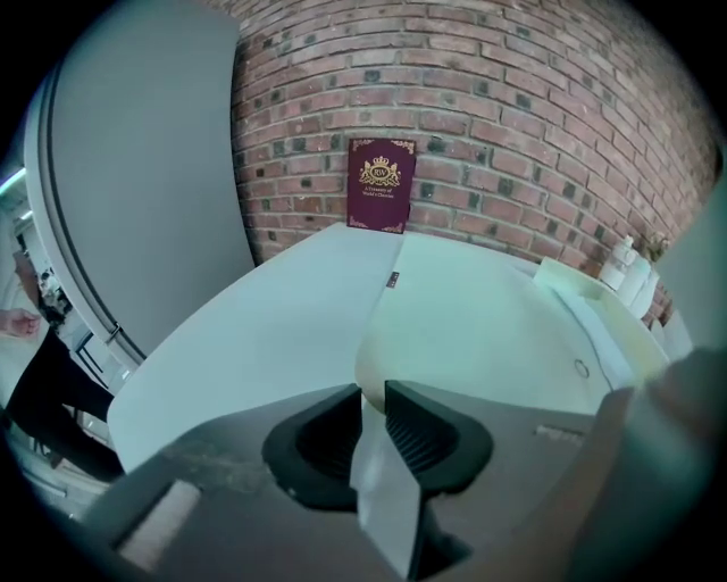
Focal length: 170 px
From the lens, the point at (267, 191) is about 0.479 m away.
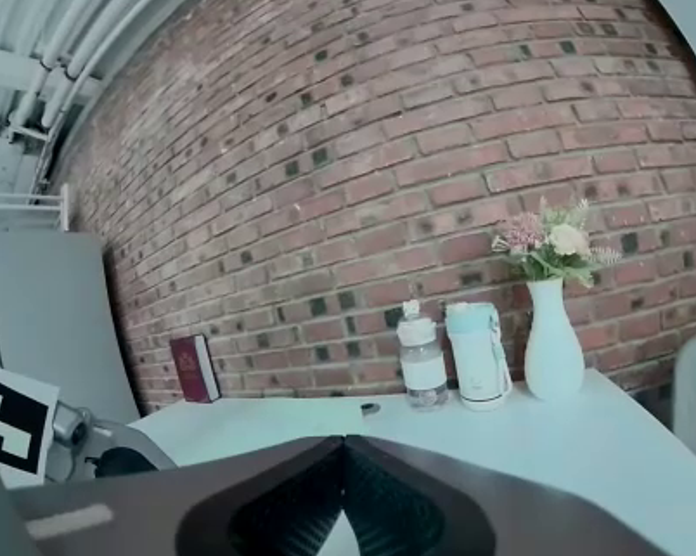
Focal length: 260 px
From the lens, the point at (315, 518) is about 0.072 m away.
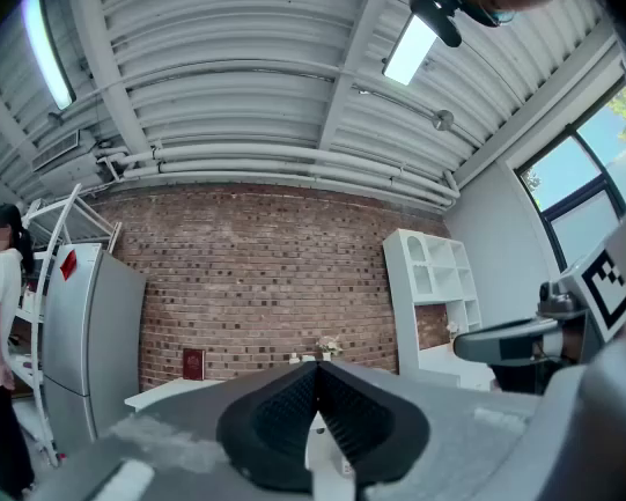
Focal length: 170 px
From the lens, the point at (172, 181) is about 1.536 m away.
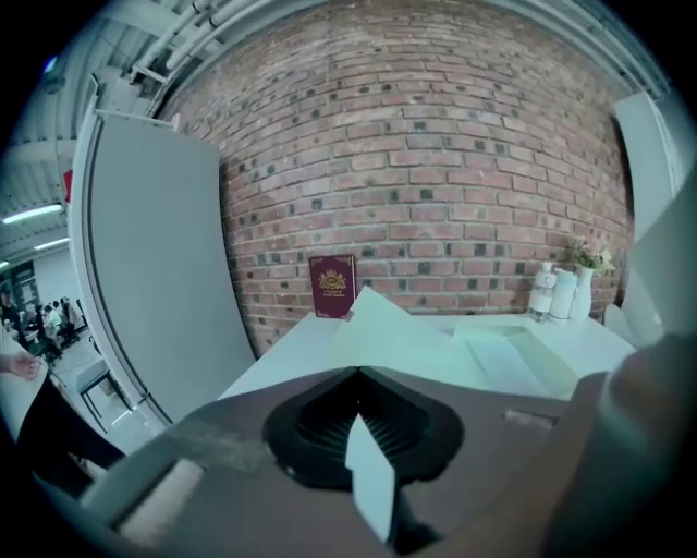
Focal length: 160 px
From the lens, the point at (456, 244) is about 0.468 m away.
